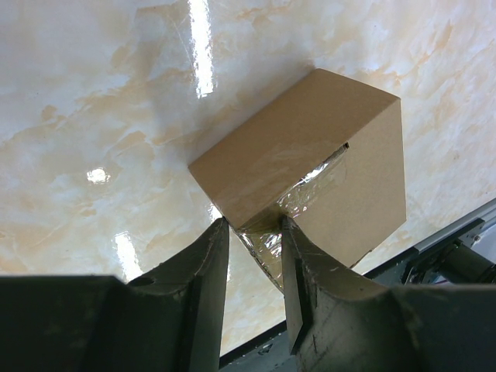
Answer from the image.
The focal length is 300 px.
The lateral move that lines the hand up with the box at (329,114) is 4 centimetres right.
